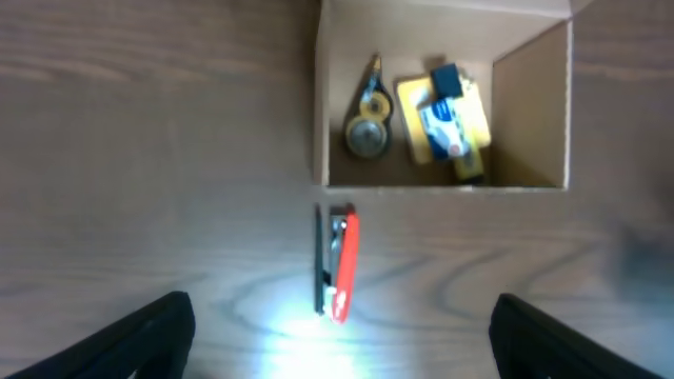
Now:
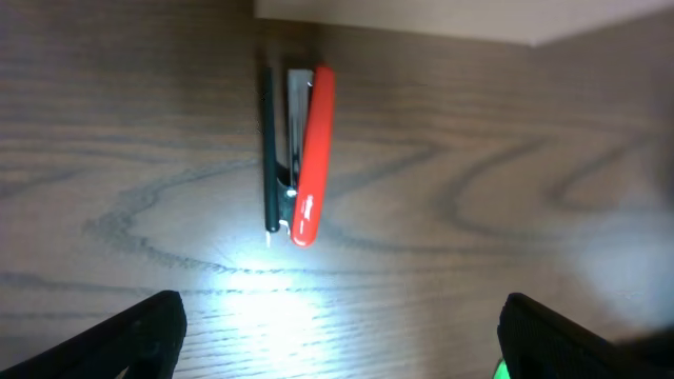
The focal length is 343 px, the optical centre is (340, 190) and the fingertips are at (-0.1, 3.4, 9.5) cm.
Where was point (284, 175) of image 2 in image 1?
[327, 279]
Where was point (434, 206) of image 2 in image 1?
[427, 297]
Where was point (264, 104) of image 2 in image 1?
[318, 235]
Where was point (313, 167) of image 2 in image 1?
[345, 276]
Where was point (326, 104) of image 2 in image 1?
[354, 237]
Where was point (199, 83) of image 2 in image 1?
[280, 223]
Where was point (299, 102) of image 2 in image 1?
[338, 235]
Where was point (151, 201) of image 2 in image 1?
[246, 293]
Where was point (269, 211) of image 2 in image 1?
[317, 300]
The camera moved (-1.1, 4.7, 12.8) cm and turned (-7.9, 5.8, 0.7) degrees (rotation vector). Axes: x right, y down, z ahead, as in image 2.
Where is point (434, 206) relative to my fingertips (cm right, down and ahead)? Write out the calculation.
In image 1: (427, 297)
Lens distortion: small
Without the rotation = (427, 297) rotated by (7.9, -5.8, -0.7) degrees = (390, 245)
Parallax in x = 390 - 434 = -44 px
Pixels from centre = 390 - 340 = 50 px
Depth = (focal length · move right - pixels from centre · move ahead) / parallax = (343 · (-1.1) - 50 · 12.8) / (-44) = (-377.3 - 640) / (-44) = -1017.3 / (-44) = 23.1 cm
Right of the camera = (x - centre x) · depth / focal length = (434 - 340) · 23.1 / 343 = 6.3 cm
Down from the camera = (y - centre y) · depth / focal length = (206 - 190) · 23.1 / 343 = 1.1 cm
Offset = (right, down, depth) - fingertips = (6.3, 1.1, 23.1) - (-0.1, 3.4, 9.5) = (6.4, -2.3, 13.6) cm
Between the fingers? no
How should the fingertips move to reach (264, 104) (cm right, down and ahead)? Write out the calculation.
In image 1: (318, 235)
Lens distortion: small
Without the rotation = (318, 235) rotated by (7.9, -5.8, -0.7) degrees = (283, 188)
Parallax in y = 188 - 104 = 84 px
Pixels from centre = 188 - 190 = -2 px
Depth = (focal length · move down - pixels from centre · move ahead) / parallax = (343 · 4.7 - (-2) · 12.8) / 84 = (1612.1 - (-25.6)) / 84 = 1637.7 / 84 = 19.5 cm
Right of the camera = (x - centre x) · depth / focal length = (264 - 340) · 19.5 / 343 = -4.3 cm
Down from the camera = (y - centre y) · depth / focal length = (104 - 190) · 19.5 / 343 = -4.9 cm
Offset = (right, down, depth) - fingertips = (-4.3, -4.9, 19.5) - (-0.1, 3.4, 9.5) = (-4.2, -8.3, 10.0) cm
Between the fingers? no
